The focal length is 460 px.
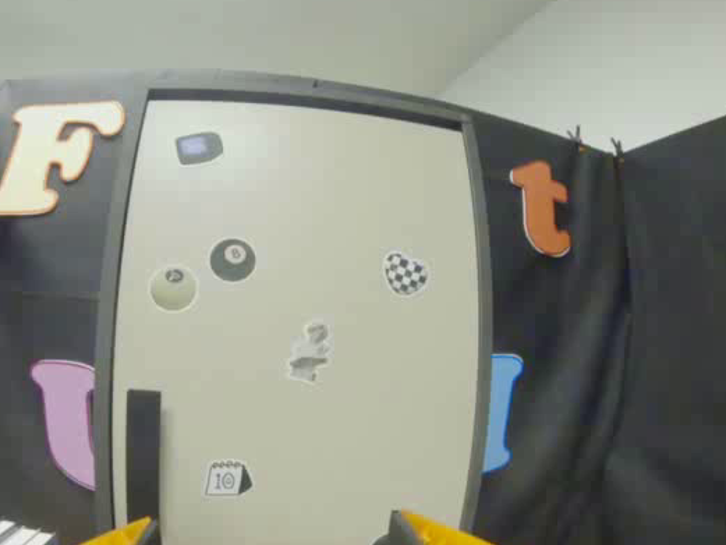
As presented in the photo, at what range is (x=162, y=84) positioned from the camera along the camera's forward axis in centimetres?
42.6

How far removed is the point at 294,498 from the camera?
0.357 meters

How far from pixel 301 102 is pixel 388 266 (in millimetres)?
226

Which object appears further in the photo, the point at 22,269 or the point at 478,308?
the point at 22,269

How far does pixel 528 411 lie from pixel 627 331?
34.5cm

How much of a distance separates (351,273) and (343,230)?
0.048m

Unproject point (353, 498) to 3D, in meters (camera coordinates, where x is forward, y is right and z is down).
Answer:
(0.371, -0.002, 0.235)

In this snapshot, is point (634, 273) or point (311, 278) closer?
point (311, 278)

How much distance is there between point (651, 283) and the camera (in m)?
0.916

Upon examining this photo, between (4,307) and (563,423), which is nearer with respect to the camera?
(4,307)

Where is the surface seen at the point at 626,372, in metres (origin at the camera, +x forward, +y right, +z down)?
(0.937, 0.640, 0.236)

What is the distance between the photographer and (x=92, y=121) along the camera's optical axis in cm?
78.2

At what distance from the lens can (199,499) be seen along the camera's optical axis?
33.1cm

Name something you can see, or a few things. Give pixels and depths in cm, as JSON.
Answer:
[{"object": "tall cabinet", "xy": [296, 381], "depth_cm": 38.3}, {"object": "dark vertical handle", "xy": [142, 453], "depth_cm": 31.7}]

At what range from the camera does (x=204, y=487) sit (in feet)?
1.101

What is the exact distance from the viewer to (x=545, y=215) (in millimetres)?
1038

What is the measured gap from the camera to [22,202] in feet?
2.290

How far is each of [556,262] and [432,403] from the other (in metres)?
0.745
